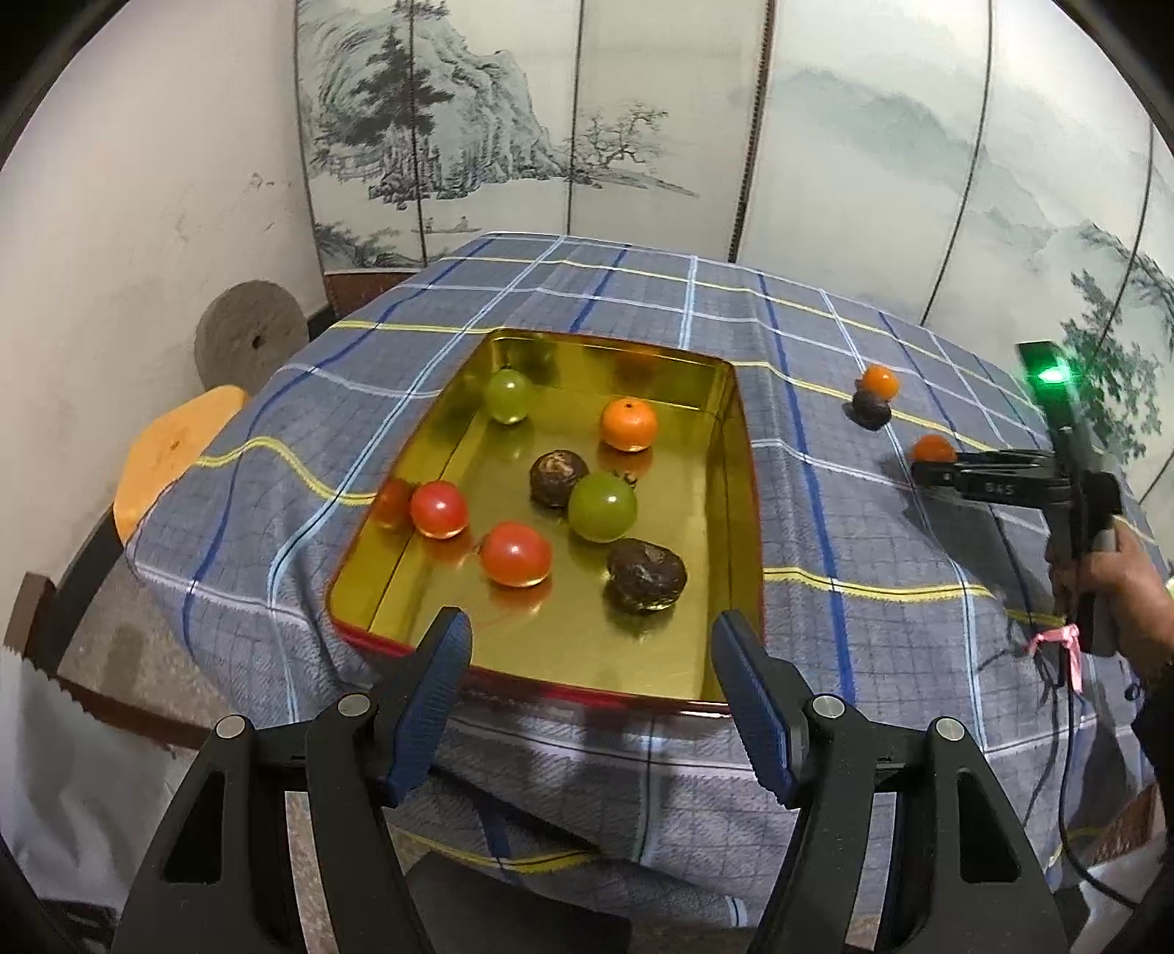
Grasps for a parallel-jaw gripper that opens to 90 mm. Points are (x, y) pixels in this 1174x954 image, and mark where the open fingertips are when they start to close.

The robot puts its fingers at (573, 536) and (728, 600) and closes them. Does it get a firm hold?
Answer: No

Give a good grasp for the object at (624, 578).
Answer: [[602, 531], [670, 647]]

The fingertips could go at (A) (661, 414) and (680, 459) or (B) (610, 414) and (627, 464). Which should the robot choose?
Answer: B

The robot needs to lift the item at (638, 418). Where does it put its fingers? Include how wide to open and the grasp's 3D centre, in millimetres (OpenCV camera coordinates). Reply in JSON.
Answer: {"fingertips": [[564, 437], [685, 435]], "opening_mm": 82, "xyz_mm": [25, -40, 294]}

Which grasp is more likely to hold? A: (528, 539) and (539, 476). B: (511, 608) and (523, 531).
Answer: B

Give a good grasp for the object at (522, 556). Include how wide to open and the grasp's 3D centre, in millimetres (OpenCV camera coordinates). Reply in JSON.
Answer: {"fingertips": [[468, 558], [569, 572]], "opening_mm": 52, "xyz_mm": [-35, 35, 223]}

